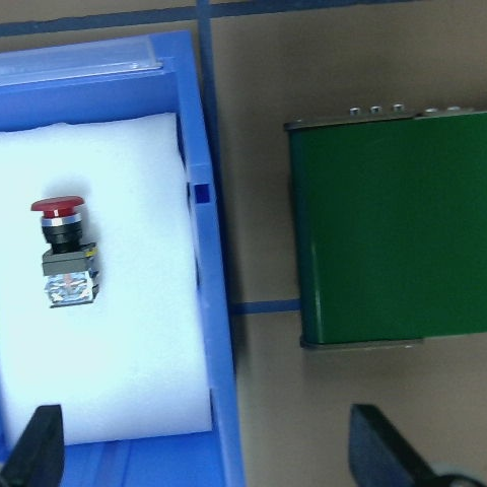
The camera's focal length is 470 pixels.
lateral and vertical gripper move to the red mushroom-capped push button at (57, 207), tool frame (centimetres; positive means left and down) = 9.4, -6.5
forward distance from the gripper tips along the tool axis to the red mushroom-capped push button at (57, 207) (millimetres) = 172
